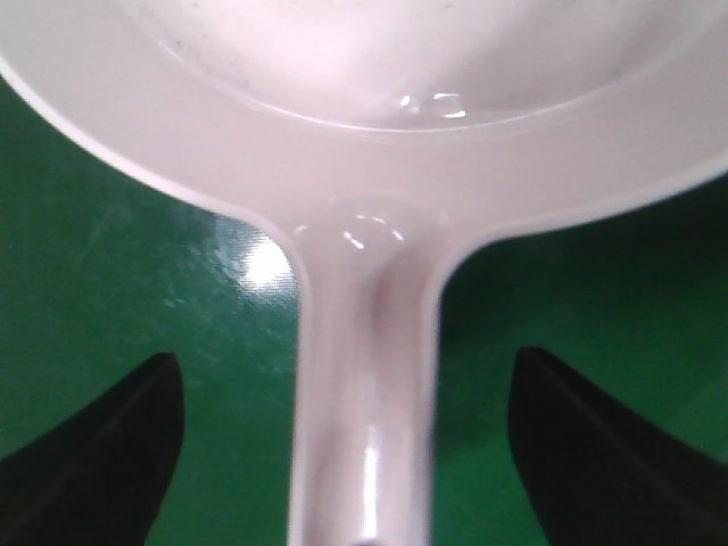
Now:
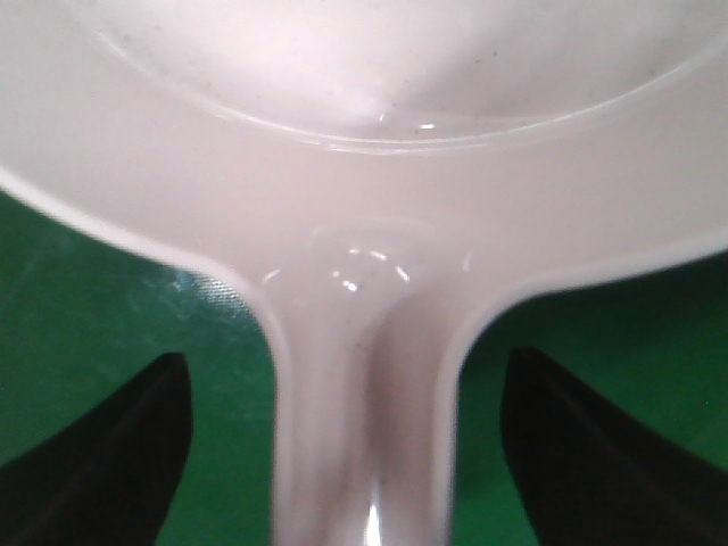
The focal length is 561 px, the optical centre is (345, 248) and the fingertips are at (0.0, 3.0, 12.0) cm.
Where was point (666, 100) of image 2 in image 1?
[632, 96]
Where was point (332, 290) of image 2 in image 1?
[344, 245]
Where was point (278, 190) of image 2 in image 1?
[306, 168]
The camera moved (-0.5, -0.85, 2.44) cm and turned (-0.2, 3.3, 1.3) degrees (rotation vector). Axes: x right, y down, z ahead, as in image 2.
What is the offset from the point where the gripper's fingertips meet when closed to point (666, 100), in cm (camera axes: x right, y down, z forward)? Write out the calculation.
In image 1: (632, 96)
Lens distortion: small
Without the rotation = (632, 96) rotated by (0.2, -3.3, -1.3) degrees = (589, 92)
Parallax in x = 589 - 666 = -77 px
Pixels from centre = 589 - 345 = 244 px
Depth = (focal length * move right - pixels from centre * move ahead) / parallax = (561 * (-0.5) - 244 * 2.44) / (-77) = (-280.5 - 595.36) / (-77) = -875.86 / (-77) = 11.4 cm
Right of the camera = (x - centre x) * depth / focal length = (666 - 345) * 11.4 / 561 = 6.5 cm
Down from the camera = (y - centre y) * depth / focal length = (100 - 248) * 11.4 / 561 = -3.0 cm
From the fingertips = (right, down, depth) - fingertips = (6.5, -3.0, 11.4) - (0.0, 3.0, 12.0) = (6.5, -6.0, -0.6) cm
Is that point where the fingertips would close? no
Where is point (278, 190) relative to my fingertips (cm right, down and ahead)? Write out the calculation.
In image 1: (306, 168)
Lens distortion: small
Without the rotation = (306, 168) rotated by (0.2, -3.3, -1.3) degrees = (271, 167)
Parallax in y = 167 - 190 = -23 px
Pixels from centre = 167 - 248 = -81 px
Depth = (focal length * move down - pixels from centre * move ahead) / parallax = (561 * (-0.85) - (-81) * 2.44) / (-23) = (-476.85 - (-197.64)) / (-23) = -279.21 / (-23) = 12.1 cm
Right of the camera = (x - centre x) * depth / focal length = (278 - 345) * 12.1 / 561 = -1.4 cm
Down from the camera = (y - centre y) * depth / focal length = (190 - 248) * 12.1 / 561 = -1.3 cm
From the fingertips = (right, down, depth) - fingertips = (-1.4, -1.3, 12.1) - (0.0, 3.0, 12.0) = (-1.4, -4.3, 0.1) cm
Is that point where the fingertips would close? no
